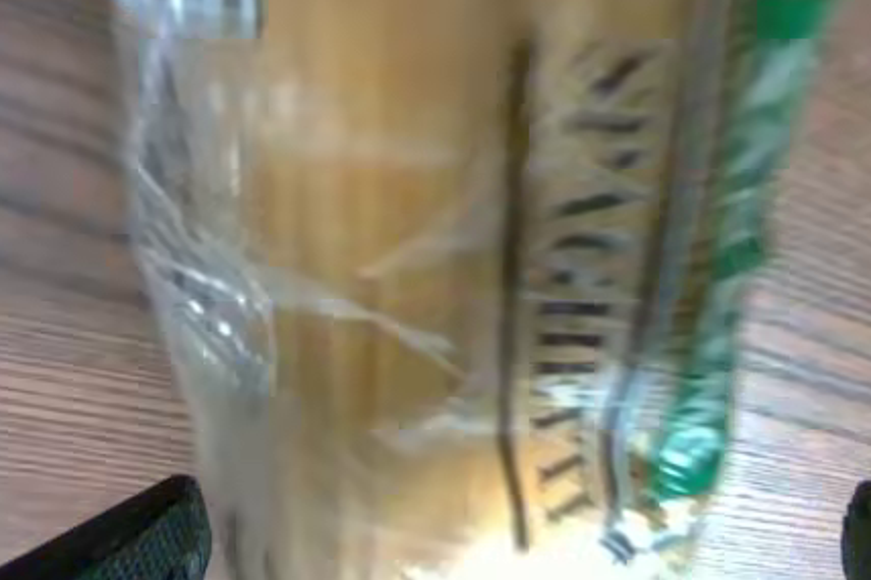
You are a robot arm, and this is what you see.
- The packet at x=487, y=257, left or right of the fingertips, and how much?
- 0.6 centimetres to the left
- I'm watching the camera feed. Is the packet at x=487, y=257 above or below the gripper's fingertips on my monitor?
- above
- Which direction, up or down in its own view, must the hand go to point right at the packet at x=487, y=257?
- up
